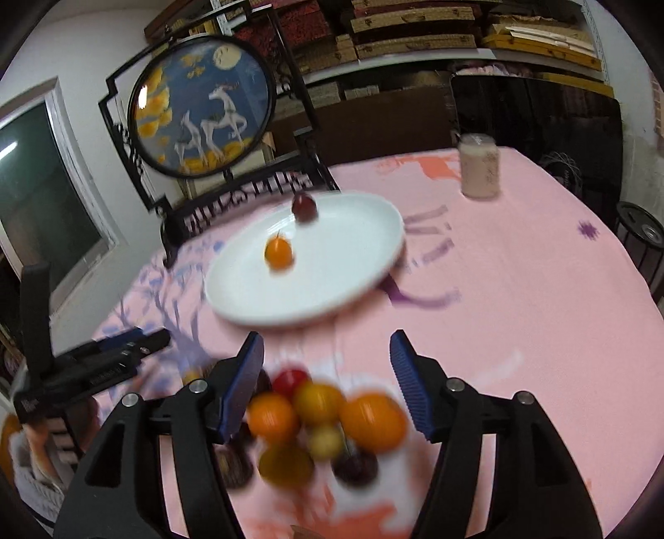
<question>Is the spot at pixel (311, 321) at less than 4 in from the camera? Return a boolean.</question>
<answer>false</answer>
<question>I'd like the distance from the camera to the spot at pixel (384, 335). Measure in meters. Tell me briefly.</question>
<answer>The depth of the spot at pixel (384, 335) is 0.212 m.</answer>
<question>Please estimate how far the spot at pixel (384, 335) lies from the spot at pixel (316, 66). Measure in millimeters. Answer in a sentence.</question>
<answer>The segment joining the spot at pixel (384, 335) and the spot at pixel (316, 66) has a length of 1152 mm.</answer>
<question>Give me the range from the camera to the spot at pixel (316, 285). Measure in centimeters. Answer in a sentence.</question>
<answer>The camera sees the spot at pixel (316, 285) at a depth of 27.8 cm.</answer>
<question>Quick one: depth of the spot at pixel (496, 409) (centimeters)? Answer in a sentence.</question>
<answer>Measured from the camera, the spot at pixel (496, 409) is 6.5 cm away.</answer>
